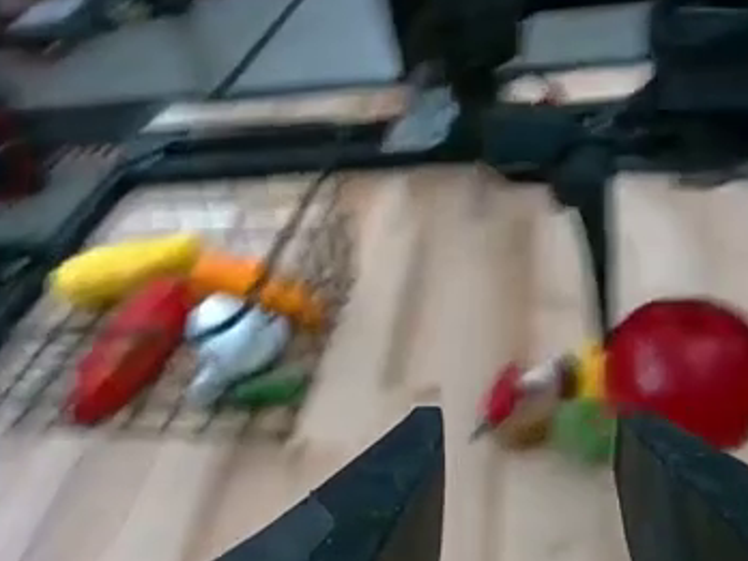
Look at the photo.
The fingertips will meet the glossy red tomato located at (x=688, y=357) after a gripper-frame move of 7.4 cm to the right, 5.2 cm down and 14.9 cm forward.
